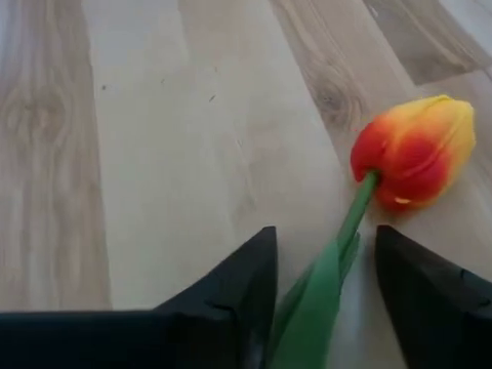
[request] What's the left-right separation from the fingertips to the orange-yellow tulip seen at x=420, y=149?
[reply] 0.024 metres to the right
